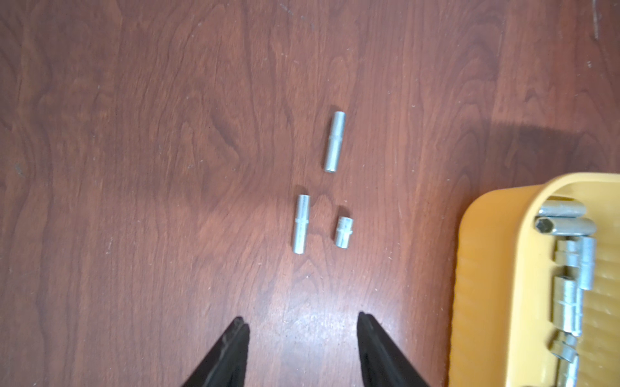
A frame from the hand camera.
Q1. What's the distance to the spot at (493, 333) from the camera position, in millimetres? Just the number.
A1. 156

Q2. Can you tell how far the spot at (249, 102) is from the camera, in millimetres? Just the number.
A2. 184

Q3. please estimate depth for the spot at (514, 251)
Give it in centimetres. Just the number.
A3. 14.3

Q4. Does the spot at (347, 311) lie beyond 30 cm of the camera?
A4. No.

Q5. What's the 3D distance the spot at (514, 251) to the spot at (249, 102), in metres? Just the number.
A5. 0.219

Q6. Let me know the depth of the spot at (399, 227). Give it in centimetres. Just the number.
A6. 20.4

